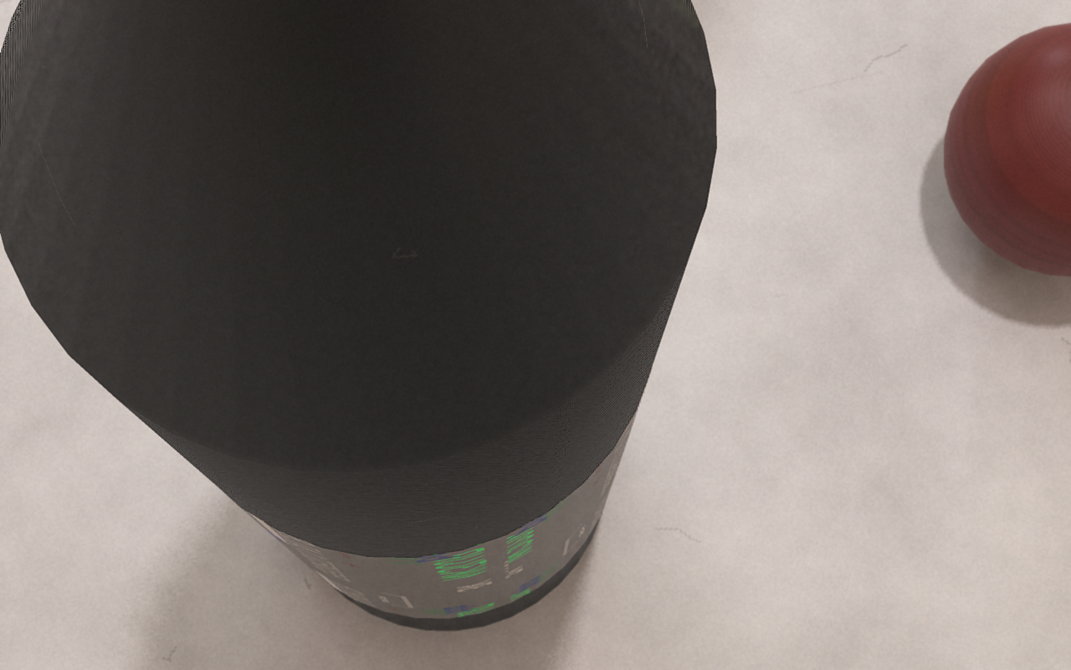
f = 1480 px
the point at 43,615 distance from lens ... 391 mm.
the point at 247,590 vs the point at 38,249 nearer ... The point at 38,249.
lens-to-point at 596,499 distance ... 294 mm.
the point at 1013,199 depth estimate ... 374 mm.
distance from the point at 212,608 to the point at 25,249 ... 240 mm.
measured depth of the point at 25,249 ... 168 mm.
